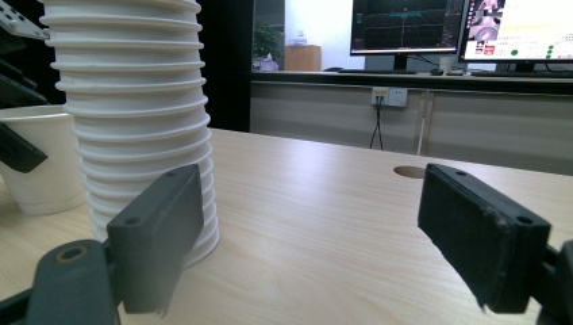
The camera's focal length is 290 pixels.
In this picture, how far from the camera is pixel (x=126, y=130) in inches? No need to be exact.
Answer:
6
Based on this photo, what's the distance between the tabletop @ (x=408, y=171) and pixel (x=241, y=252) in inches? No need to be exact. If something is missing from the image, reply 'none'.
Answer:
11
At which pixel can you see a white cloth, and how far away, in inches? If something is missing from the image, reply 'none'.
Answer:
none
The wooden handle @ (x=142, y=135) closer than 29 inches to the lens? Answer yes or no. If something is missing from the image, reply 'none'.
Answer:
none
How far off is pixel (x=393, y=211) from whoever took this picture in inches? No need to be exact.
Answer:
11
